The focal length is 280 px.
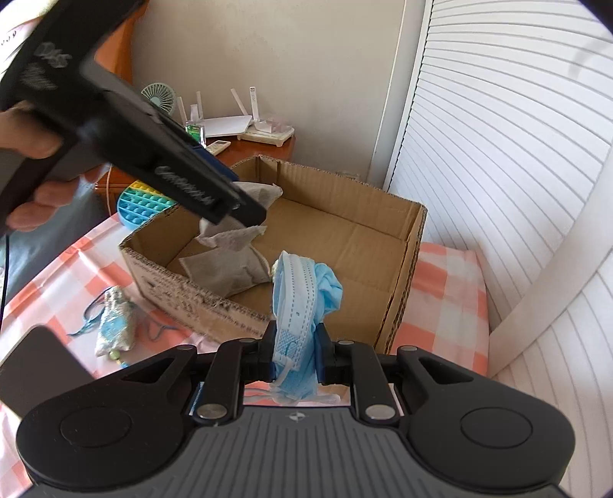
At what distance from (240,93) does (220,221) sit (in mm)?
844

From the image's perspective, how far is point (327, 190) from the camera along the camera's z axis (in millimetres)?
386

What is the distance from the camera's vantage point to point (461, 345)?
0.881ft

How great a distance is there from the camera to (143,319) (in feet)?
0.876

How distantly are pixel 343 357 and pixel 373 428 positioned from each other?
4.9 cm

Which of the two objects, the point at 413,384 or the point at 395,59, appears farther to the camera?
the point at 395,59

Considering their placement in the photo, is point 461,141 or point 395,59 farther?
point 395,59

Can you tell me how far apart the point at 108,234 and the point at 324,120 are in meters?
0.736

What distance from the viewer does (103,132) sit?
0.265ft

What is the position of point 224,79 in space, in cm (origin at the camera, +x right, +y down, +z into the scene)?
(-22.6, -57.9, 75.0)

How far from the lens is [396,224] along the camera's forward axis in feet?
1.213

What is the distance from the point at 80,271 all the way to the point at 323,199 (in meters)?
0.354

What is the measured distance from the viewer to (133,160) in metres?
0.093

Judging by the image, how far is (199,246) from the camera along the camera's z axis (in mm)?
327

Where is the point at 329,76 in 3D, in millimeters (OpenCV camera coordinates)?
(101, -569, 736)

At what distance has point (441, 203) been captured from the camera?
0.537 metres

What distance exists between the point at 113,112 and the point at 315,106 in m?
0.862

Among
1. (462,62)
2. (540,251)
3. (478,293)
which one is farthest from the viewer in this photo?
(462,62)

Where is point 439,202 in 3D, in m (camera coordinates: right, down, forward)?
(0.304, -0.127, 0.546)

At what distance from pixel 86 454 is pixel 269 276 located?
0.858 feet

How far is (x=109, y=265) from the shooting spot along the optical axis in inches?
12.48

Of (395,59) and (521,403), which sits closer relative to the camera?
(521,403)

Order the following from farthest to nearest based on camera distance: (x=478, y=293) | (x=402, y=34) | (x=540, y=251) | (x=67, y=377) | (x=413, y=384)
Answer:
(x=402, y=34) > (x=478, y=293) > (x=540, y=251) > (x=67, y=377) > (x=413, y=384)
